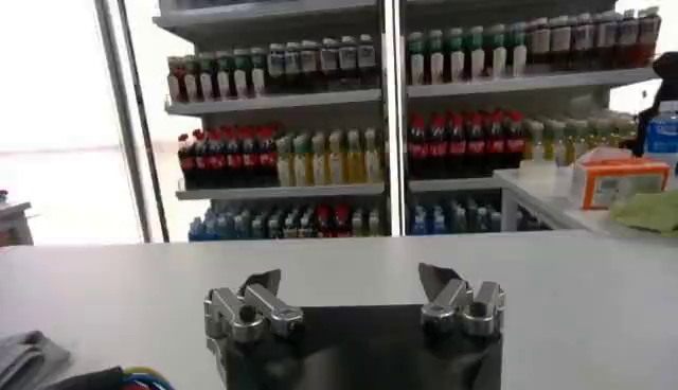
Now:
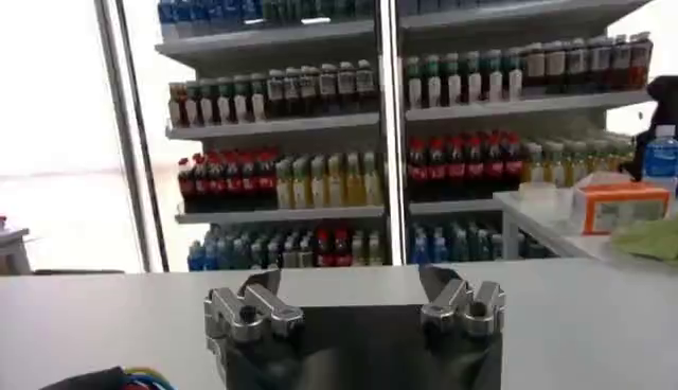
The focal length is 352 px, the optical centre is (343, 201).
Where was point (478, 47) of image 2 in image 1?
[482, 22]
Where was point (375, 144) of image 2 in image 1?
[376, 121]
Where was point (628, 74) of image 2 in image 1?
[634, 51]
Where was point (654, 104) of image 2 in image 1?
[658, 82]
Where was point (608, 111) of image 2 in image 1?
[612, 90]
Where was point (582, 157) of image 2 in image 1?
[583, 136]
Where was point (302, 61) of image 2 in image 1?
[303, 36]
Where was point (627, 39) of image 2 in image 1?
[635, 15]
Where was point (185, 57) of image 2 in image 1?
[184, 30]
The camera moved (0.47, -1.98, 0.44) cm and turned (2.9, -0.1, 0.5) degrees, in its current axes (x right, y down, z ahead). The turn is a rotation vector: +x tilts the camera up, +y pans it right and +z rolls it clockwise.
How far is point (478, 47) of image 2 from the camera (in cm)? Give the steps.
Match in image 1: (482, 22)
Lens distortion: small
Corrected for the turn = (482, 22) rotated by (-2.9, 0.1, -0.5) degrees = (478, 43)
Shift in y = 43 − 47 = -4 px, too small to triangulate
Depth by eye ≈ 149.2 cm
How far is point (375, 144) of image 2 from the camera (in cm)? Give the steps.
Match in image 1: (376, 121)
Lens distortion: small
Corrected for the turn = (376, 121) rotated by (-2.9, 0.1, -0.5) degrees = (376, 139)
Shift in y = 139 − 144 = -5 px, too small to triangulate
Depth by eye ≈ 167.9 cm
